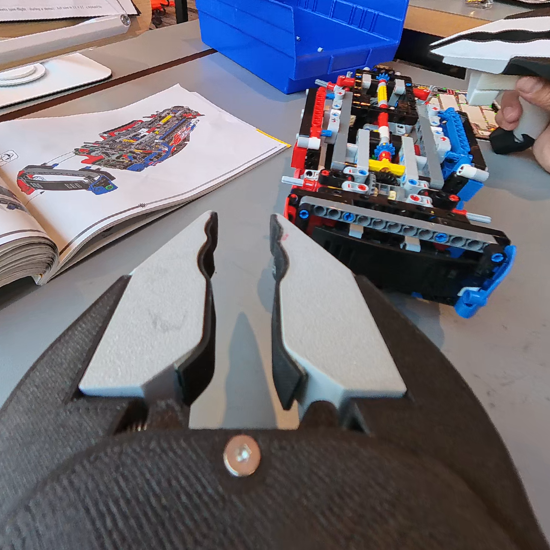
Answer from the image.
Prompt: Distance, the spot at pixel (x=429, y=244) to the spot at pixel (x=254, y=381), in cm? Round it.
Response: 13cm

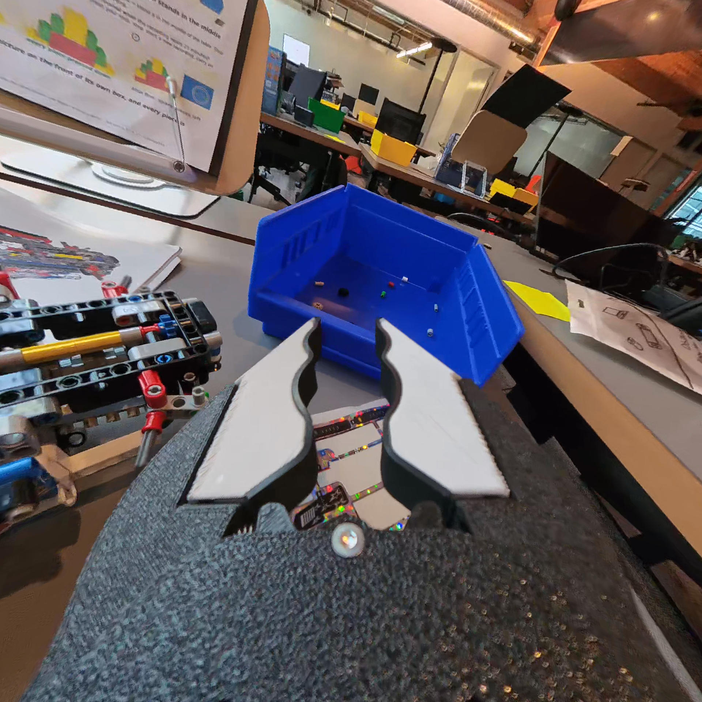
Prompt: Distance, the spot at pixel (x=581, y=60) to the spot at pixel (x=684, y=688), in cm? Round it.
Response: 693cm

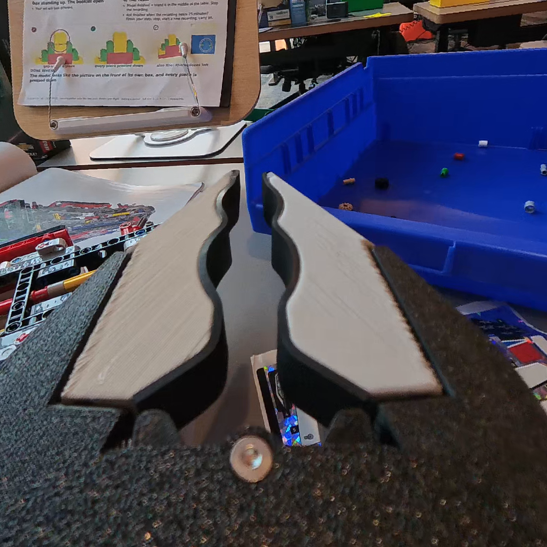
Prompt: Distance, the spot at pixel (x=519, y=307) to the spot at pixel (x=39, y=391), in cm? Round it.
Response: 26cm

